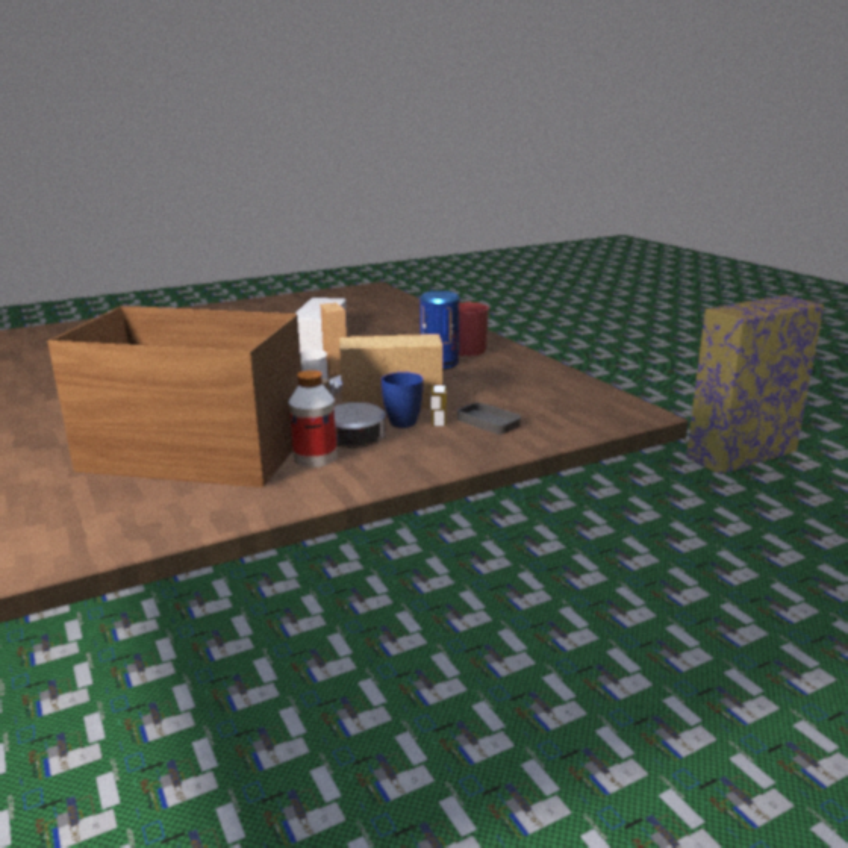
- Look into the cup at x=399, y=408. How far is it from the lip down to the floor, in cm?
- ~6.4 cm
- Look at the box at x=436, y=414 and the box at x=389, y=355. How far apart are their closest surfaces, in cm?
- ~4.1 cm
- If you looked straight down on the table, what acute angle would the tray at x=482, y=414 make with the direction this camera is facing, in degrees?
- ~47 degrees
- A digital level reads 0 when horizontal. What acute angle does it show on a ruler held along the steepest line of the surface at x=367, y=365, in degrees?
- ~90 degrees
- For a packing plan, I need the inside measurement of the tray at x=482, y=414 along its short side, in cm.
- ~4.5 cm
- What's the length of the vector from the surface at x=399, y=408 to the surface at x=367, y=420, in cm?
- ~6.0 cm
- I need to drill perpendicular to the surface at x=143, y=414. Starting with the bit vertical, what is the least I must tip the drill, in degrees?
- ~90 degrees
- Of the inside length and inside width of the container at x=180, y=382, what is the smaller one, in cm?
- ~15.9 cm
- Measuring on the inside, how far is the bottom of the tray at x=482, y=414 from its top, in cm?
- ~1.1 cm
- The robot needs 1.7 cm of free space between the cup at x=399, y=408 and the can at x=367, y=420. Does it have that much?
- No
